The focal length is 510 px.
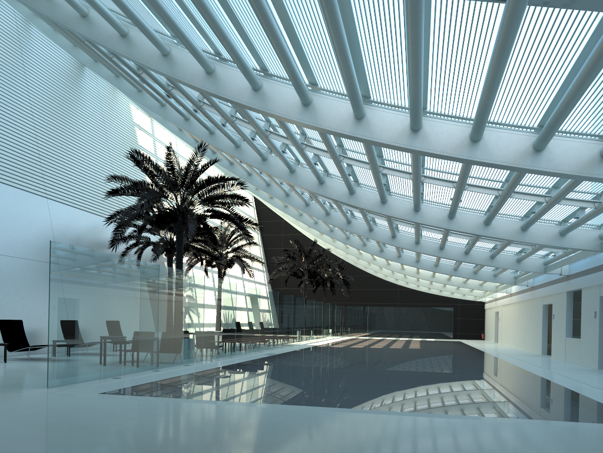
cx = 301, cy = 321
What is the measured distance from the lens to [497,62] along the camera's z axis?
18.7ft

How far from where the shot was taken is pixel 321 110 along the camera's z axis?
870 cm

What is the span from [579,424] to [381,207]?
29.5 ft

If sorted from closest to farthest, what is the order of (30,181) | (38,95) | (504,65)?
(504,65) < (30,181) < (38,95)

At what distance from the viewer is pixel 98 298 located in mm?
10584

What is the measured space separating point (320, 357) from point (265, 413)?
1216cm

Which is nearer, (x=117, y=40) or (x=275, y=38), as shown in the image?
(x=275, y=38)

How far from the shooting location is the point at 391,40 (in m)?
6.54

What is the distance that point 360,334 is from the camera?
145ft

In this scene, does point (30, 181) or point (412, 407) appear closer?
point (412, 407)

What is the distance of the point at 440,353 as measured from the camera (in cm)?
2375

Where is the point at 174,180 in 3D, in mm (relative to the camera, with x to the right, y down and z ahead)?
(-3999, -4449, 16179)

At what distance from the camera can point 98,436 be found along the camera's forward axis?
5.61 m

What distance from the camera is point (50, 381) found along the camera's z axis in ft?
30.3

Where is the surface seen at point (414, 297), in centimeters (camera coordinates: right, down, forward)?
(984, -213, 4456)

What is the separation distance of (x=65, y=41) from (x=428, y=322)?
33.3m

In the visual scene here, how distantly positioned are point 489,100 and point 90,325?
8.18 meters

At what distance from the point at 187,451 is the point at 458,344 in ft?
105

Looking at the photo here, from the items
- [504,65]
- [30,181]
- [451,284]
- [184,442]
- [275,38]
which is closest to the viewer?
[184,442]

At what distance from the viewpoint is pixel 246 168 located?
2110 centimetres

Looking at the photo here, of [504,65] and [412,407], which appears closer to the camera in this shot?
[504,65]

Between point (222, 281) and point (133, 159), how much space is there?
4713 mm

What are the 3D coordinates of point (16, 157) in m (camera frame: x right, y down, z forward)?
(-10.02, -5.80, 18.08)
